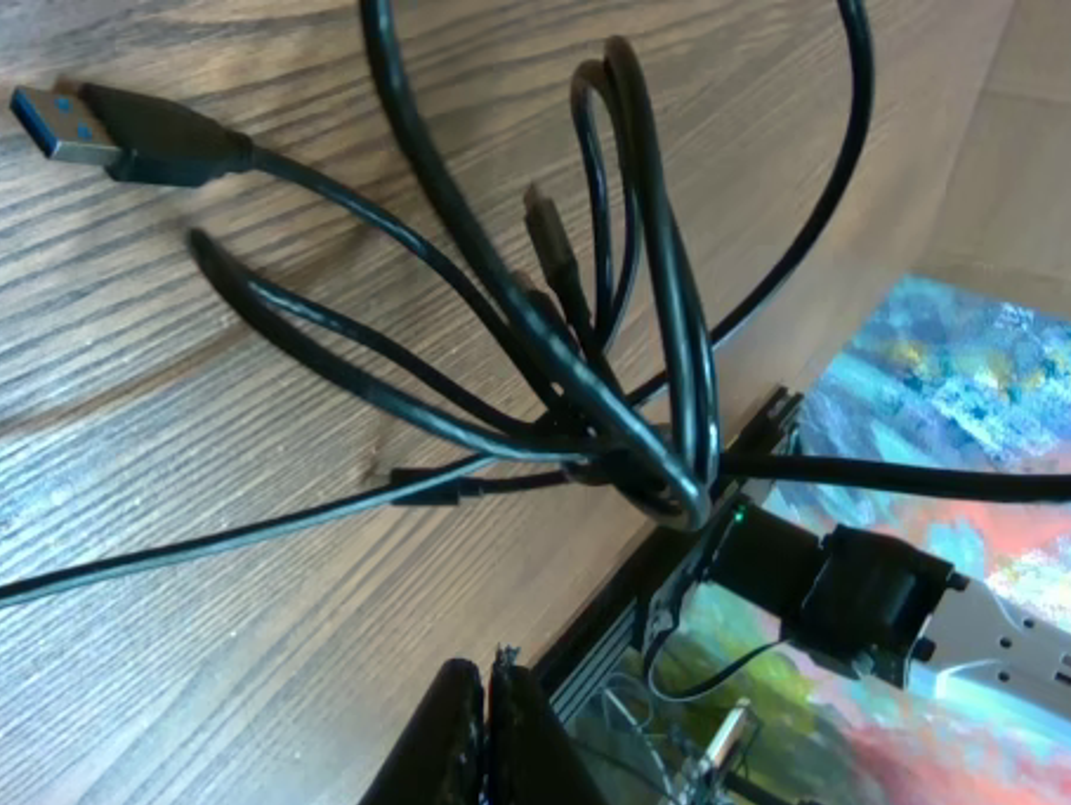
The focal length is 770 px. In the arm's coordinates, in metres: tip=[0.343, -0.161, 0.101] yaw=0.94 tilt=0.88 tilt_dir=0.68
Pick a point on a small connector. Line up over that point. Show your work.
Small connector: pixel (112, 128)
Where the gripper would land: (65, 368)
Gap right in the image ≈ 0.020 m
Gap up in the image ≈ 0.044 m
Image right, in the arm's axes = (cos(yaw), sin(yaw)) = (cos(0.94), sin(0.94)) = (0.590, 0.808)
Image up, in the arm's axes = (-sin(yaw), cos(yaw)) = (-0.808, 0.590)
Move = gap right × image right + gap up × image up = 0.020 × (0.590, 0.808) + 0.044 × (-0.808, 0.590) = (-0.024, 0.042) m
New position = tip + move = (0.343, -0.161) + (-0.024, 0.042) = (0.319, -0.119) m
Length of the move = √((-0.024)² + 0.042²) = 0.048 m
Lined up to begin with (within 0.02 m)? 0.048 ≥ 0.02, so no
